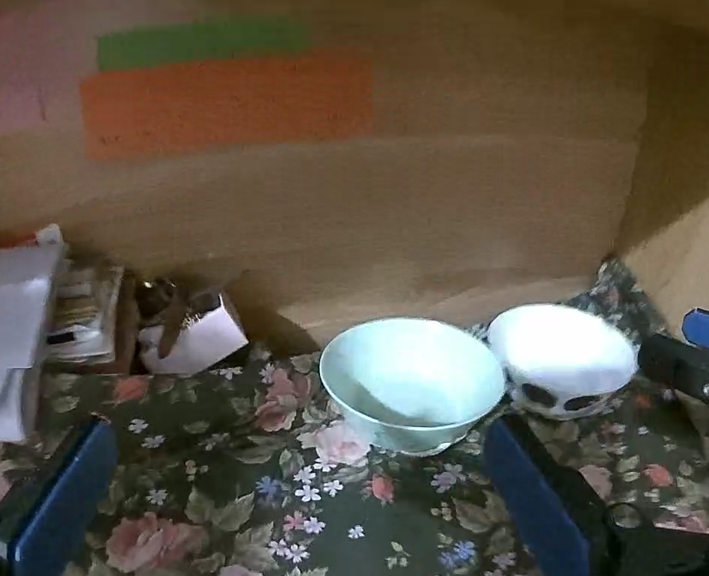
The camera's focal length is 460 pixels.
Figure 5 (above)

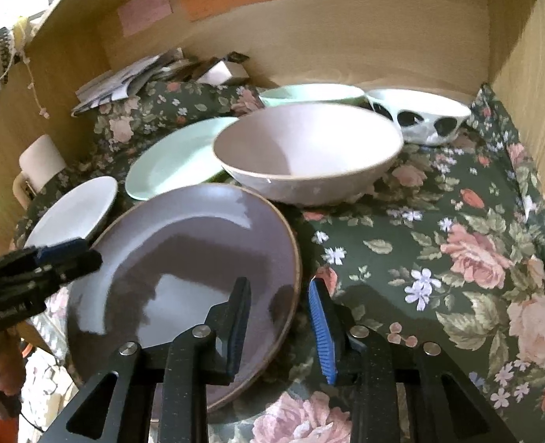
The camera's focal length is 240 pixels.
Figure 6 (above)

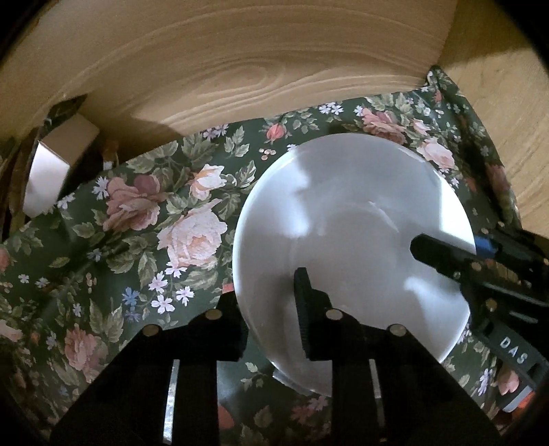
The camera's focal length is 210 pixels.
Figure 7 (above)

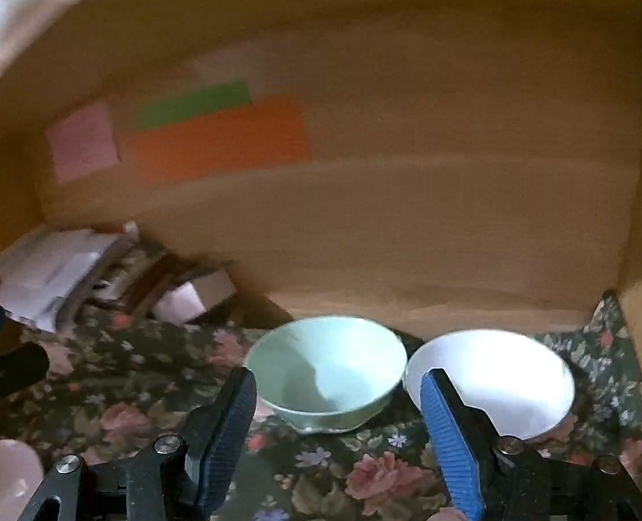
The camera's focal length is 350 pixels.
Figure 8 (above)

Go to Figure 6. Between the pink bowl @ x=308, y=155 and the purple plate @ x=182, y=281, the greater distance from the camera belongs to the pink bowl.
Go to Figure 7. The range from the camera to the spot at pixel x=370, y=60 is 17.0 cm.
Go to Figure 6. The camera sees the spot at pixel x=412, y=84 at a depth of 30.6 cm.
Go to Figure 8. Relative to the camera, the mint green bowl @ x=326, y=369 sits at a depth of 35.5 cm.
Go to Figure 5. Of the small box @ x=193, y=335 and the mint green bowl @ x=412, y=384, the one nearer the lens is the small box.
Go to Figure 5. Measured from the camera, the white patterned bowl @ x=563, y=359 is 42.5 cm away.
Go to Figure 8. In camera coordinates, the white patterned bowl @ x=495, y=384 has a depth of 29.1 cm.
